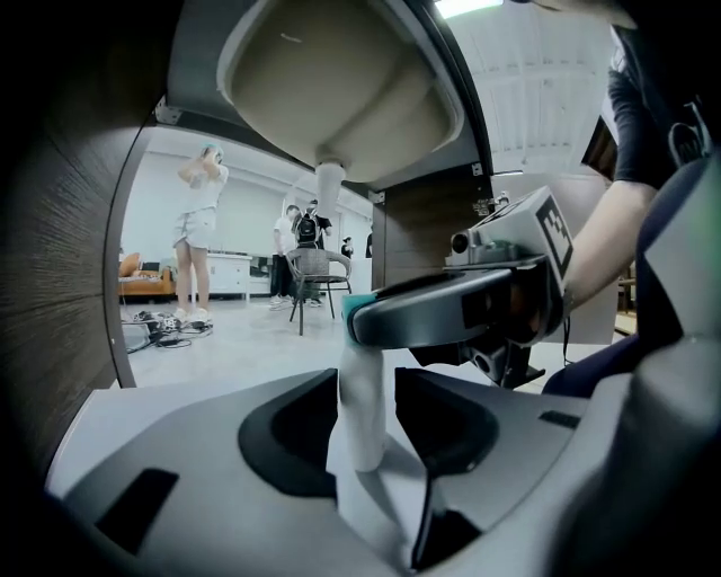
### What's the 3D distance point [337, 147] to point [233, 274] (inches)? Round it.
The straight-line distance between point [337, 147] and point [233, 274] is 122 in.

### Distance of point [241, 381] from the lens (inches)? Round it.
Measured from the camera, point [241, 381] is 19 in away.

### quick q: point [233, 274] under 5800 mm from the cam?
Yes

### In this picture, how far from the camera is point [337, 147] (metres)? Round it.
The distance from the camera to point [337, 147] is 0.24 m.

